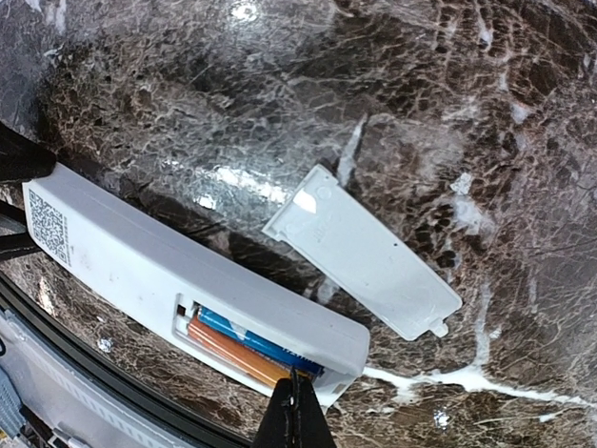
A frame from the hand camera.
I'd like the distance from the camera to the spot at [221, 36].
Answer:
7.9 cm
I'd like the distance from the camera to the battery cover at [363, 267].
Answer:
9.5 cm
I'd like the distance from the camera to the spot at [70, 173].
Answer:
10.8 cm
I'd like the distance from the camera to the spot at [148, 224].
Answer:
10.3 cm
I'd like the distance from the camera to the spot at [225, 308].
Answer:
9.1 cm
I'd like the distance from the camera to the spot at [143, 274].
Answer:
9.6 cm
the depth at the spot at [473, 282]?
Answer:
8.8 cm
